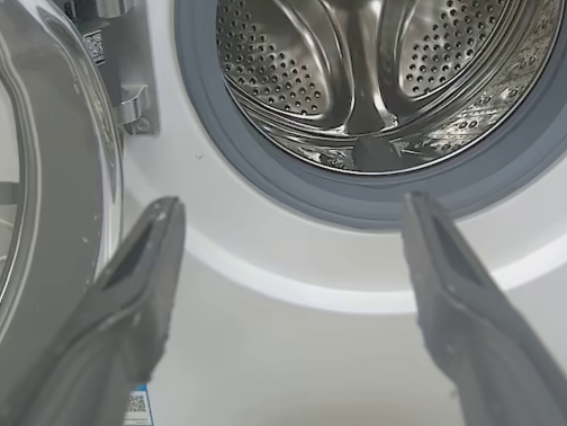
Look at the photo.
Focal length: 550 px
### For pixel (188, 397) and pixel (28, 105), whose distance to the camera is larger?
The more distant is pixel (188, 397).

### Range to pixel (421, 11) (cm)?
75.8 centimeters, roughly.

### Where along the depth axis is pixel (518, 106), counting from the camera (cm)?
Roughly 47.4 centimeters.

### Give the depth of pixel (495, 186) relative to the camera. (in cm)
I'd say 46.9 centimeters.

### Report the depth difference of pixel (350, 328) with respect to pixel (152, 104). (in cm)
About 9.9 centimeters.

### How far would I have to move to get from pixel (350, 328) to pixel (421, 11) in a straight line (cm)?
Estimated: 47.3 centimeters.

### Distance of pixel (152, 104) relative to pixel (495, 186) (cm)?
About 29.4 centimeters.

